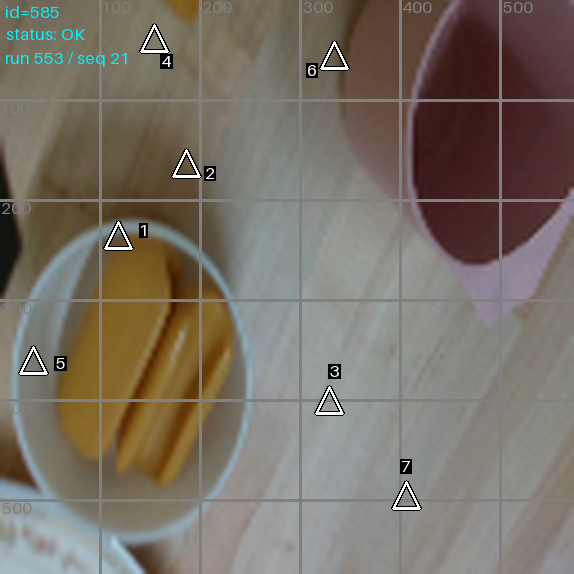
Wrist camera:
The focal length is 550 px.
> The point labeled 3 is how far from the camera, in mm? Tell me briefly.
From the lens, the point labeled 3 is about 334mm away.
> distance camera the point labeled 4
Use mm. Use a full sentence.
The image puts the point labeled 4 at a depth of 271mm.
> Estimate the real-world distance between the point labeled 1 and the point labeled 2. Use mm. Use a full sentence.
Between the point labeled 1 and the point labeled 2, the distance is 44mm.
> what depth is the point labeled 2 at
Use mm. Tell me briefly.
The depth of the point labeled 2 is 286mm.
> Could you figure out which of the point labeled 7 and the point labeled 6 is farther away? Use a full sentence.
Of the point labeled 7 and the point labeled 6, the one with the larger depth is the point labeled 7.
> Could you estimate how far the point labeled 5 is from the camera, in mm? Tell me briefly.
The point labeled 5 appears at a camera distance of 266mm.
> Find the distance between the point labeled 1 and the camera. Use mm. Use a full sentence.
The range from the camera to the point labeled 1 is 274mm.
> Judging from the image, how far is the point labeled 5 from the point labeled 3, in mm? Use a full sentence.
Measured point to point, the point labeled 5 and the point labeled 3 are 163mm apart.
